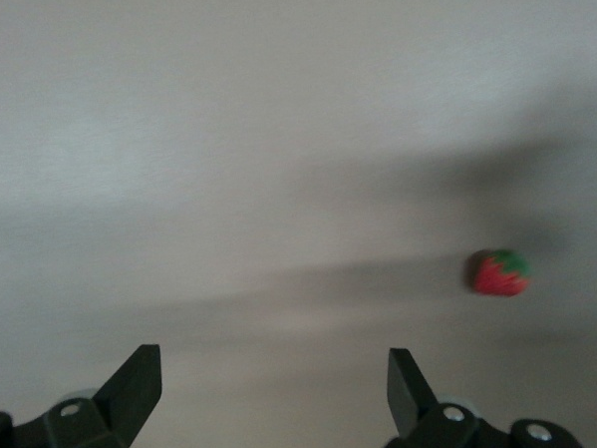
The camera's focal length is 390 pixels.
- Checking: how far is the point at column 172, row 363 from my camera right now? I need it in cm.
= 28.8
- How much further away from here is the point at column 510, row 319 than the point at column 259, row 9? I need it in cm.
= 3.9
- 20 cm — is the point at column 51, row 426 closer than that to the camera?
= yep
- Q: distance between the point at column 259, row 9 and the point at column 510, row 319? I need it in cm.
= 28.7
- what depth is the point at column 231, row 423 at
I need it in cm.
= 29.6
